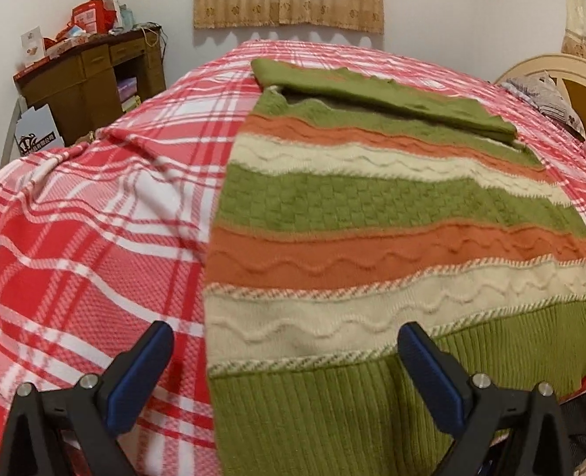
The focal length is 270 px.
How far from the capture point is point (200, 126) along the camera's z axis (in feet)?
0.71

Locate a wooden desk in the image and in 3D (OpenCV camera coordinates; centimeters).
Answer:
[93,74], at (-102.4, -87.0, 91.5)

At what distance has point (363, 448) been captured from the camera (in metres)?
0.08

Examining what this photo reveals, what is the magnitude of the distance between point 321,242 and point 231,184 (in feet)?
0.21

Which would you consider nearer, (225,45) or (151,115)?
(151,115)

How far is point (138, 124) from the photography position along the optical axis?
23.1 cm

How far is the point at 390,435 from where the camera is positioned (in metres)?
0.09

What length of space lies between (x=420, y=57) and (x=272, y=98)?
2296 millimetres

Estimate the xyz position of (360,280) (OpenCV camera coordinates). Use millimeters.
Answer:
(34, 22, 132)

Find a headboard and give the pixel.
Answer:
[576, 82]

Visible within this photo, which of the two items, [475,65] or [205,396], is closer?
[205,396]

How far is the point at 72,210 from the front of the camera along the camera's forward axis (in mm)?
128

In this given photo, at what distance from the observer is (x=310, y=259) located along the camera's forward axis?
136mm

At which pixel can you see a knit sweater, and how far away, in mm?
(401, 228), 153 mm

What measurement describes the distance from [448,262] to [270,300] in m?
0.10

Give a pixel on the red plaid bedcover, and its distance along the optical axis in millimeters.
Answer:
[71,232], 113 millimeters

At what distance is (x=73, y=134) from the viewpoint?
1.05 metres

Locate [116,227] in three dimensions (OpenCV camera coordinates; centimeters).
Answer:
(-10.8, -0.7, 14.0)

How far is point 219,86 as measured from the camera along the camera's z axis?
313mm

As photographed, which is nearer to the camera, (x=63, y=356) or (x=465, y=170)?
(x=63, y=356)

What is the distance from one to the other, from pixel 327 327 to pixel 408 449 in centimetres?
7.1
